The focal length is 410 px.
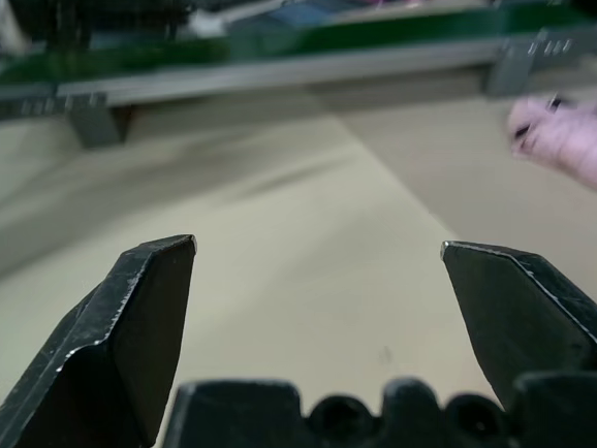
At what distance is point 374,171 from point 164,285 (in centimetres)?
34.3

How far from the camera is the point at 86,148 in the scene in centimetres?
44.0

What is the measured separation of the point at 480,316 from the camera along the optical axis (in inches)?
3.43

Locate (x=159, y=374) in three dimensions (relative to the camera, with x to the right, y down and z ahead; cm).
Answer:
(-2.5, 2.7, 7.3)

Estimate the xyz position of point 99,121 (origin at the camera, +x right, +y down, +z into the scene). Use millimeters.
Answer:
(-189, -98, 385)

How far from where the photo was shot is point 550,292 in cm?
6.7

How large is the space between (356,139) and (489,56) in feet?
0.509

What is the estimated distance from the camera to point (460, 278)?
3.76 inches

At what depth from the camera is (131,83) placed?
13.84 inches

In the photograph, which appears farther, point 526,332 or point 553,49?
point 553,49

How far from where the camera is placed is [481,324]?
0.087 meters

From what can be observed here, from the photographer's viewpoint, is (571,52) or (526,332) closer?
(526,332)

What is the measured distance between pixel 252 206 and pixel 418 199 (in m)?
0.149

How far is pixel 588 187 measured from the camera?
1.188 feet

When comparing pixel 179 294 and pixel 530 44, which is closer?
pixel 179 294

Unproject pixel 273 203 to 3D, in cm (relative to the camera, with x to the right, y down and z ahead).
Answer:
(-2.3, -1.8, 37.3)

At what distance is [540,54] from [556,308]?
45.9cm

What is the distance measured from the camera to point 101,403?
0.196 feet

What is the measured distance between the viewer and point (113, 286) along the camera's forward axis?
0.066 m

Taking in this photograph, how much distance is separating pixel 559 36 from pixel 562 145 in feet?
0.458

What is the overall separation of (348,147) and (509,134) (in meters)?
0.158
